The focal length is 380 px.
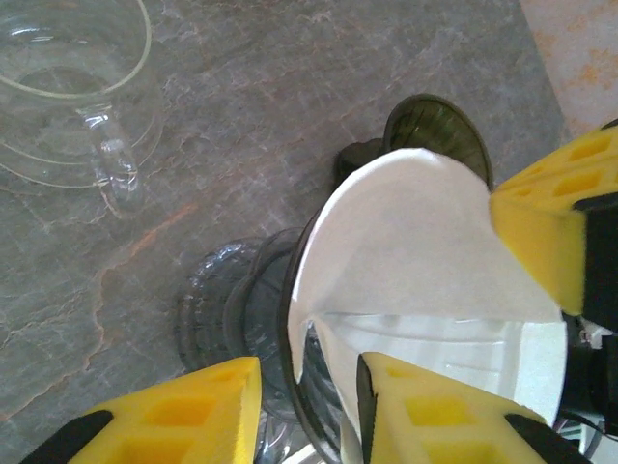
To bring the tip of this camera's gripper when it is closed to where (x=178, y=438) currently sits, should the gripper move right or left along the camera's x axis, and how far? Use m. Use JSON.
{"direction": "left", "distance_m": 0.021}

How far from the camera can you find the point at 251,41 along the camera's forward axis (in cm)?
31.7

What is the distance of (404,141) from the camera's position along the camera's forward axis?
0.31 meters

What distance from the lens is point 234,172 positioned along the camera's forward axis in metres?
0.29

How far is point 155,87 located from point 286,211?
13.1 cm

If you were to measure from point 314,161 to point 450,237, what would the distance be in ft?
0.65

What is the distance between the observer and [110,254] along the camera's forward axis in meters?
0.24

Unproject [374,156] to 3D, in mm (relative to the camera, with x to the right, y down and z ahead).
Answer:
(60, -66, 326)

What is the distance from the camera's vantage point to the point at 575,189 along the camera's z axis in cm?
10.4

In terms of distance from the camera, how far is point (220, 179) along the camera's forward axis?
0.28 m

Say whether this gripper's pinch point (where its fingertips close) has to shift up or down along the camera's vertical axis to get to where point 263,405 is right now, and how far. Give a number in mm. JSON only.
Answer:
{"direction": "down", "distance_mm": 44}

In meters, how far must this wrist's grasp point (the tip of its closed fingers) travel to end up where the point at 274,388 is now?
0.09

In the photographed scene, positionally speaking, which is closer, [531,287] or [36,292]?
[531,287]

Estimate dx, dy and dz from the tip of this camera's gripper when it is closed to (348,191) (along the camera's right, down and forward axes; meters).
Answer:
(0.011, -0.046, 0.012)

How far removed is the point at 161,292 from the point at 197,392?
194 mm

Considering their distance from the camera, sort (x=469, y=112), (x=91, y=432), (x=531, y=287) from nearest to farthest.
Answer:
(x=91, y=432)
(x=531, y=287)
(x=469, y=112)

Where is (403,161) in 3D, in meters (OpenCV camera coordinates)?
(0.030, -0.021, 0.115)

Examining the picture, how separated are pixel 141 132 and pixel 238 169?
2.85 inches

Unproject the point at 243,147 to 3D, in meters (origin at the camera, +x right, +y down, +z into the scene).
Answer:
(-0.047, -0.067, 0.296)

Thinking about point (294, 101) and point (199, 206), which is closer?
point (199, 206)

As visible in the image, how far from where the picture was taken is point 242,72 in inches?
12.10

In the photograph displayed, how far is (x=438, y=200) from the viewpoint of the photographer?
0.433 feet

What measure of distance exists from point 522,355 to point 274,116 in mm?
247

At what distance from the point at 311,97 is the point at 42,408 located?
0.29 meters

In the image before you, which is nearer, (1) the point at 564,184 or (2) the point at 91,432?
(2) the point at 91,432

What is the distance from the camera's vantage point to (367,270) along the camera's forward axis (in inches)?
6.22

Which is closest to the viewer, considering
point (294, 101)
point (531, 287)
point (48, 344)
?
point (531, 287)
